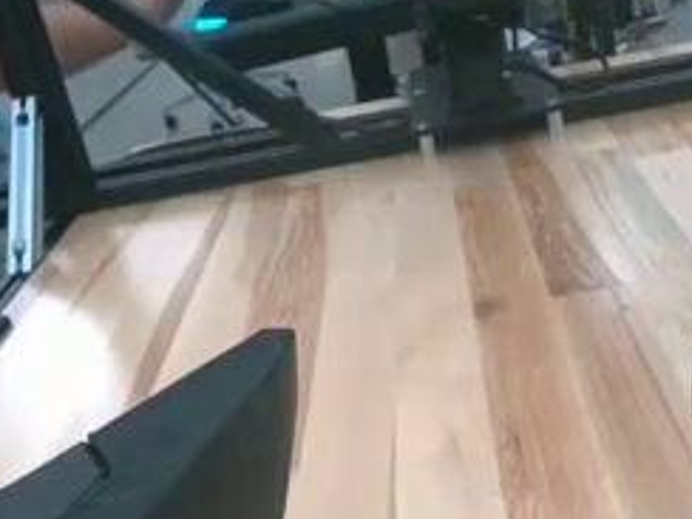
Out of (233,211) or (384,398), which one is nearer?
(384,398)

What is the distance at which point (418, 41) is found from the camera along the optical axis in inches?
29.61

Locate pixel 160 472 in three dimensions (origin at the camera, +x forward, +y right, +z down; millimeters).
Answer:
(71, -14, 16)

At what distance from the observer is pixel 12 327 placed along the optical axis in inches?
24.52

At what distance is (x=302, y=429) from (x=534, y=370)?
4.52 inches

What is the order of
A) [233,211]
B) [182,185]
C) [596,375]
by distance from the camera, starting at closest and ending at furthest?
[596,375]
[233,211]
[182,185]

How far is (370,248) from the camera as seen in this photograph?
0.618 m

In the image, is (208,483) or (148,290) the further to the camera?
(148,290)

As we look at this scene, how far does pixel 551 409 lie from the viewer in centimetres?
41.3

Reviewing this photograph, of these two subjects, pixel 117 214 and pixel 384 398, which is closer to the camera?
pixel 384 398

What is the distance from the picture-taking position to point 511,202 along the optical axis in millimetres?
631

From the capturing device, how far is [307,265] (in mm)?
611

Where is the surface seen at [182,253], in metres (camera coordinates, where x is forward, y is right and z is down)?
(0.679, -0.117, -0.005)

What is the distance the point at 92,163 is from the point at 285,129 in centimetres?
17.0

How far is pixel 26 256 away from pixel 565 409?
0.461 meters

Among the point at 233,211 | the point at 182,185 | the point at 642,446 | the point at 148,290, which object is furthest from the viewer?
the point at 182,185

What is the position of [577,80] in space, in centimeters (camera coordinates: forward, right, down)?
(78.5, 20.2, -15.6)

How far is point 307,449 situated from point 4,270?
1.333 feet

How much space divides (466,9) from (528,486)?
1.481ft

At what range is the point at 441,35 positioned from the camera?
73.6cm

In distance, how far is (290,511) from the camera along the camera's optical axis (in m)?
0.392

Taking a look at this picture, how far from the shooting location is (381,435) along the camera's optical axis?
1.393 feet

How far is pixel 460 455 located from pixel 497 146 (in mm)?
397
